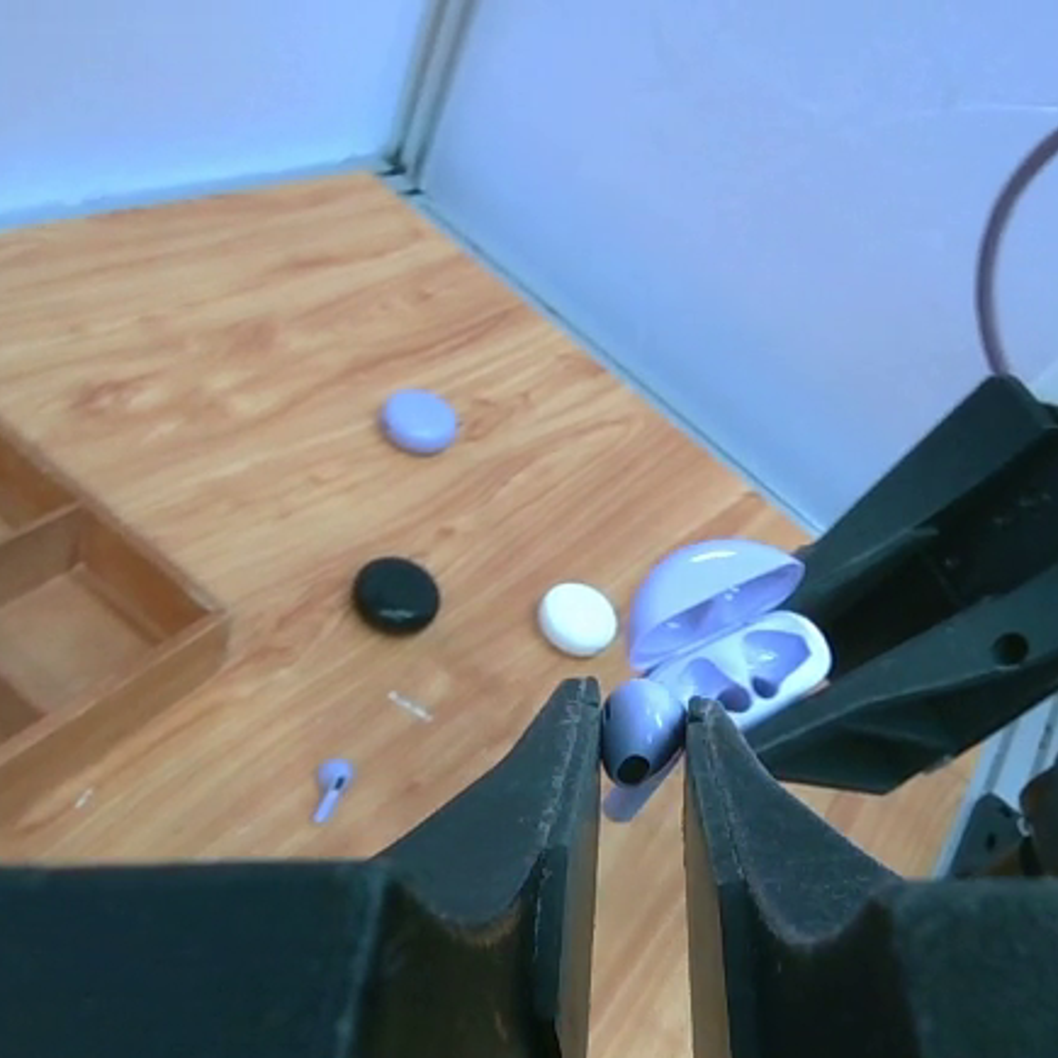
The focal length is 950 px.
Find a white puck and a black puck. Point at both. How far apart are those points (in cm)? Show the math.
White puck: pixel (577, 621), depth ~ 57.4 cm
Black puck: pixel (395, 589), depth ~ 52.5 cm
Offset across the image ~ 9.9 cm
Depth offset = 57.4 - 52.5 = 4.9 cm
Total distance = sqrt(offset across the image**2 + depth offset**2) = sqrt(9.9**2 + 4.9**2) = 11.0 cm
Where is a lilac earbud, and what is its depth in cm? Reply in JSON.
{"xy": [643, 716], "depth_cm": 13.7}
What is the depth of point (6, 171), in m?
0.606
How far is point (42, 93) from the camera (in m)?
0.590
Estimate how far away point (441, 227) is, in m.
0.893
